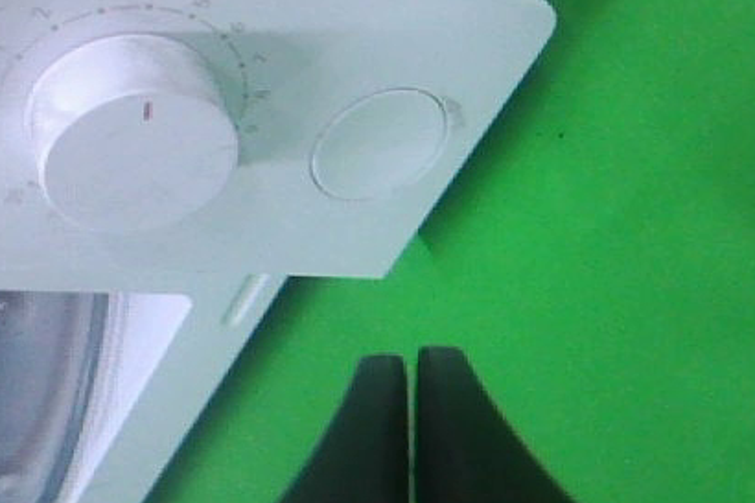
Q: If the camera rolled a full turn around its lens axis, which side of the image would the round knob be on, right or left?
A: Left
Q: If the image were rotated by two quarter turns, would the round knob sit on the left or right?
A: Right
